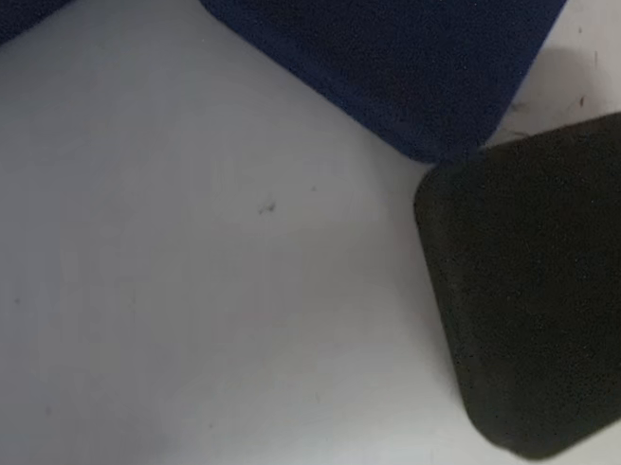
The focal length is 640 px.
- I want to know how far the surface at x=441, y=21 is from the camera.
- 4.9 inches
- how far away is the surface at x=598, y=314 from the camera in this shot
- 5.1 inches
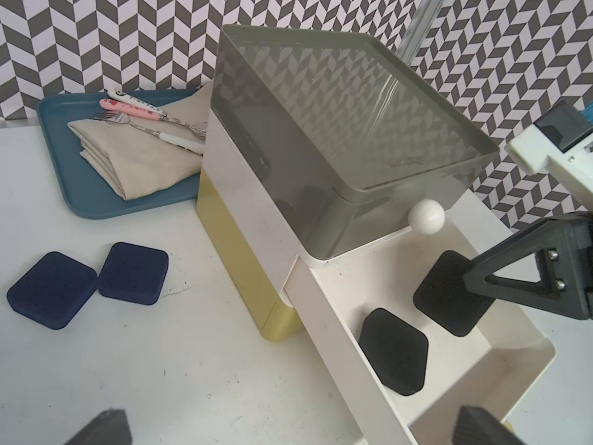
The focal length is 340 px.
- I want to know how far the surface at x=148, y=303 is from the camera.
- 13.9 inches
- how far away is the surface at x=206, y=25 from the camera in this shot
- 20.6 inches
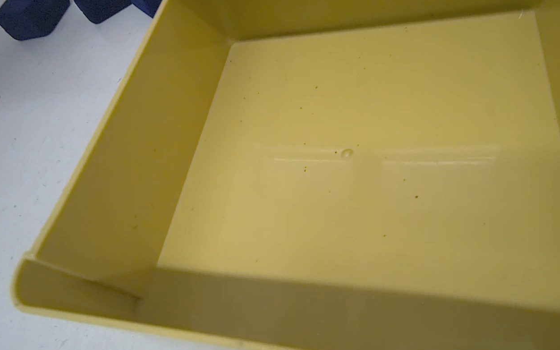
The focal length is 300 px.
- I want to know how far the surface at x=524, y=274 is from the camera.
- 4.4 inches
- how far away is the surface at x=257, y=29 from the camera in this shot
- 8.4 inches
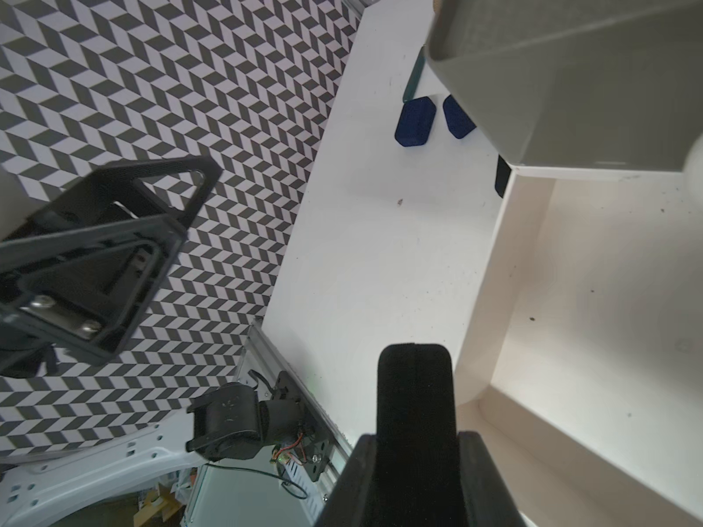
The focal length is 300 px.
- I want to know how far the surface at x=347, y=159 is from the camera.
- 22.1 inches
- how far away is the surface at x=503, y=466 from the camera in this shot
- 6.3 inches
